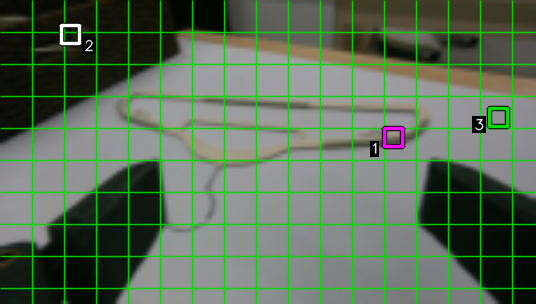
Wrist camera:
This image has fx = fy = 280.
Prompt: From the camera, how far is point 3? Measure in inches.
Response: about 11.5 inches

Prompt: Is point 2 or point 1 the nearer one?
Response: point 1

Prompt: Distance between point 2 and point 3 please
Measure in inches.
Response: about 22.0 inches

